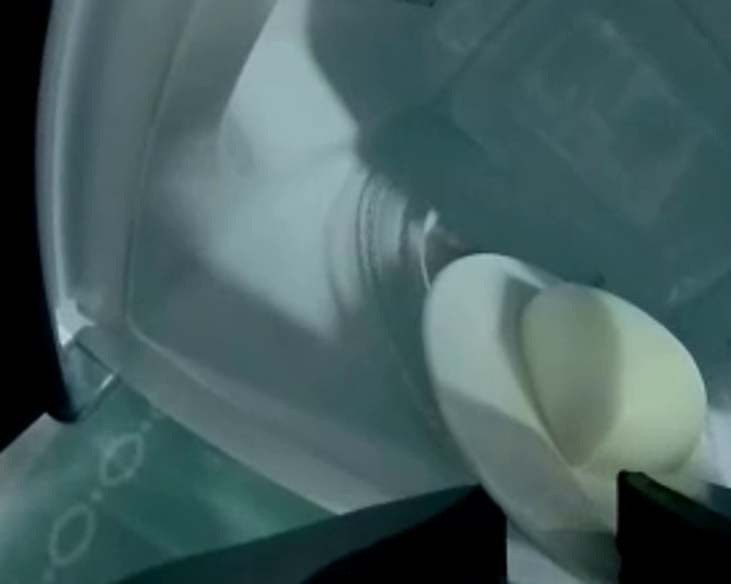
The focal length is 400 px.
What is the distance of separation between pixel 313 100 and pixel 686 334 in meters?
0.314

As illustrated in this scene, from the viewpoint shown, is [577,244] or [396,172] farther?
[577,244]

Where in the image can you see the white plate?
(470, 393)

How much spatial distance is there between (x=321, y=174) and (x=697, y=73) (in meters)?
0.253

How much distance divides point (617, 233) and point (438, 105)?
0.174m

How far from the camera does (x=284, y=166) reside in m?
0.158

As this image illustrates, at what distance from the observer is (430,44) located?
0.725 feet

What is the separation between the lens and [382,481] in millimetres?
119

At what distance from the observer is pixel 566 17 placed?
21.5cm

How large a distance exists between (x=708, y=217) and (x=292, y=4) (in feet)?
1.034

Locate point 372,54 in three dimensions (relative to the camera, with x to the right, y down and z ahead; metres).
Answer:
(-0.004, -0.108, 0.179)

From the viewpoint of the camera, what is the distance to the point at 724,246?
0.236 m

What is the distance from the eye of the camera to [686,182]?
0.232 meters

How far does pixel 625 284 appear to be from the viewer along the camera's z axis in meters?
0.270

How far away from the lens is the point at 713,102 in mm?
191

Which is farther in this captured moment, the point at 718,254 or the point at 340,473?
the point at 718,254

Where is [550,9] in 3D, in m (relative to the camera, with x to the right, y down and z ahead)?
(0.104, -0.191, 0.216)

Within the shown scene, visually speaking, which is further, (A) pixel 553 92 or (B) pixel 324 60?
(A) pixel 553 92
